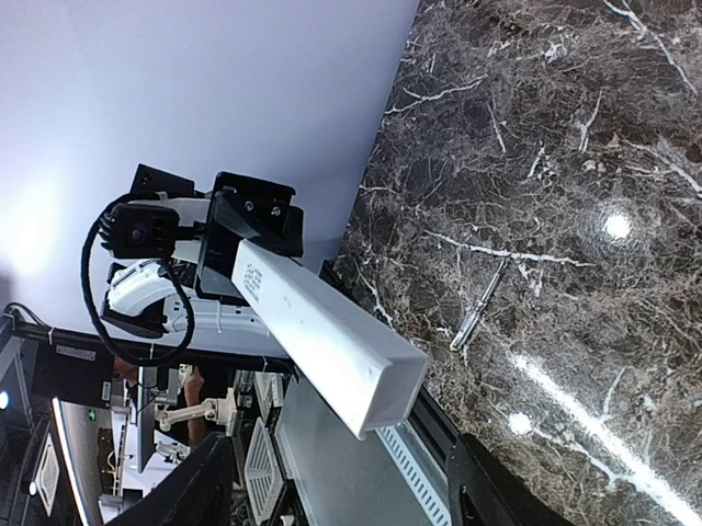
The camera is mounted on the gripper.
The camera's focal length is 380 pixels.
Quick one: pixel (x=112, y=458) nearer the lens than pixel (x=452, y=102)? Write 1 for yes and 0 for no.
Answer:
0
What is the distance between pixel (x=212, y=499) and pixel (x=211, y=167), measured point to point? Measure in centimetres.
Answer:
~70.2cm
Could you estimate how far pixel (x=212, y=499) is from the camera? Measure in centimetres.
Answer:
Pixel (x=212, y=499) sits about 7.6cm away.
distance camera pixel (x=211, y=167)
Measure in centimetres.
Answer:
69.4cm from the camera.
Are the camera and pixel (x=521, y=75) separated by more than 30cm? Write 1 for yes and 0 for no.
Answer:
1
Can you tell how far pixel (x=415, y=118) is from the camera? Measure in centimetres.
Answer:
60.9cm or so.
